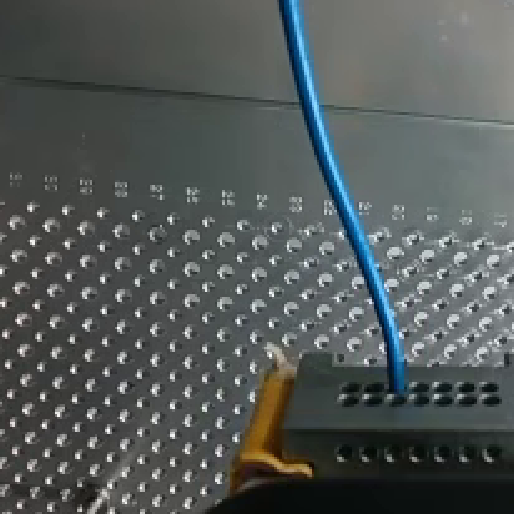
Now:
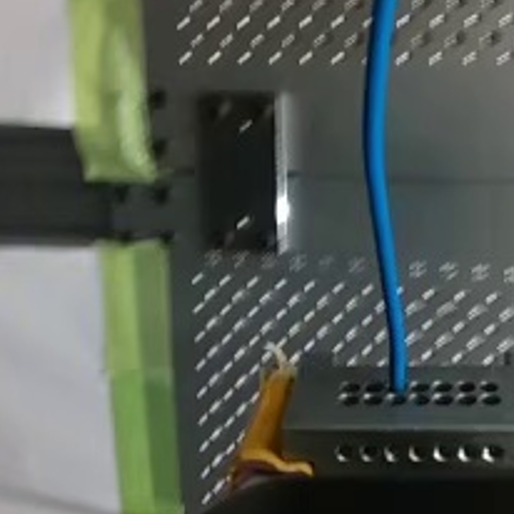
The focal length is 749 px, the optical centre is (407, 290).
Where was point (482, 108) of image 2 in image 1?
[184, 11]
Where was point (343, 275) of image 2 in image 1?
[36, 192]
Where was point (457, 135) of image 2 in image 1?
[158, 40]
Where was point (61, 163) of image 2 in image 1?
out of view
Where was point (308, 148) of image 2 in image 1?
out of view
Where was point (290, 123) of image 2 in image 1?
out of view
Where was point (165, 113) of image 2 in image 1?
out of view
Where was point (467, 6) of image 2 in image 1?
out of view
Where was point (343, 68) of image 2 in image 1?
out of view
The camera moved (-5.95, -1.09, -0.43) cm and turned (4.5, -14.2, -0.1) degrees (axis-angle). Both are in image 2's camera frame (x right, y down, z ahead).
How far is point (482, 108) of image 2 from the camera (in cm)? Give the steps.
Match in image 1: (184, 11)
Lens distortion: small
Without the rotation = (184, 11) rotated by (-4.5, 14.2, 0.1) degrees = (379, 86)
Disparity in x = 379 - 482 = -103 px
Pixels from centre = 379 - 407 = -28 px
Depth = (focal length * move right - pixels from centre * move ahead) / disparity = (749 * (-5.95) - (-28) * (-0.43)) / (-103) = (-4456.55 - 12.04) / (-103) = -4468.59 / (-103) = 43.4 cm
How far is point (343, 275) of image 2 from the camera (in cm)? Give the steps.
Match in image 1: (36, 192)
Lens distortion: small
Without the rotation = (36, 192) rotated by (-4.5, 14.2, 0.1) degrees = (248, 257)
Disparity in x = 248 - 343 = -95 px
Pixels from centre = 248 - 407 = -159 px
Depth = (focal length * move right - pixels from centre * move ahead) / disparity = (749 * (-5.95) - (-159) * (-0.43)) / (-95) = (-4456.55 - 68.37) / (-95) = -4524.92 / (-95) = 47.6 cm
